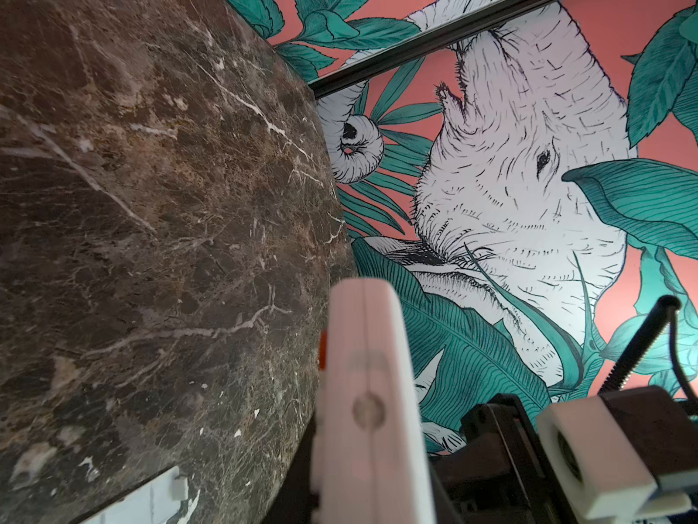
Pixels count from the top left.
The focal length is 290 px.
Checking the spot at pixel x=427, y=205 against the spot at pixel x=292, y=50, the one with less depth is the spot at pixel x=292, y=50.
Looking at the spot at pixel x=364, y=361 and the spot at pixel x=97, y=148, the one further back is the spot at pixel x=97, y=148.
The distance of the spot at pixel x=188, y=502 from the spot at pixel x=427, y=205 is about 67.0 cm.
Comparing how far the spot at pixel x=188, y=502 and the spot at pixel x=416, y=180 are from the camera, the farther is the spot at pixel x=416, y=180.
